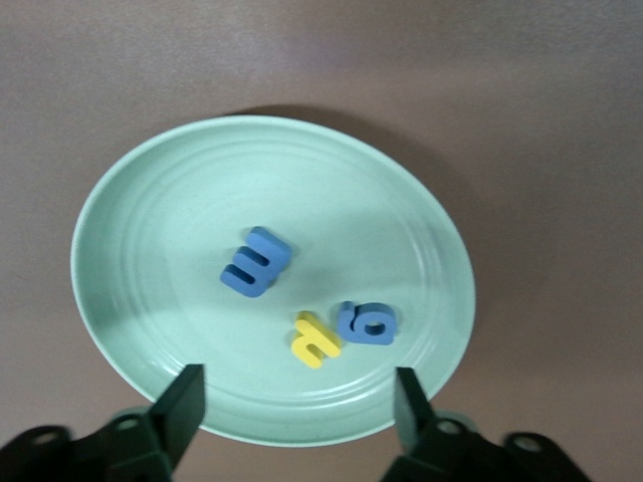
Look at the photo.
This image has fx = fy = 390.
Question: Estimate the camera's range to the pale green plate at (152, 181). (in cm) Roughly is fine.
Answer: 18 cm

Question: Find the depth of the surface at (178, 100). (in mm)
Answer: 174 mm

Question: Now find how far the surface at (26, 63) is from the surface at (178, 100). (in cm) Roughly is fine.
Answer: 7 cm

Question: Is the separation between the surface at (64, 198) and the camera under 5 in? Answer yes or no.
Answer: no

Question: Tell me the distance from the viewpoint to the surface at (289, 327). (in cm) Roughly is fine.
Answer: 22 cm

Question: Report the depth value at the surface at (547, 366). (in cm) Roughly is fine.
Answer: 23 cm

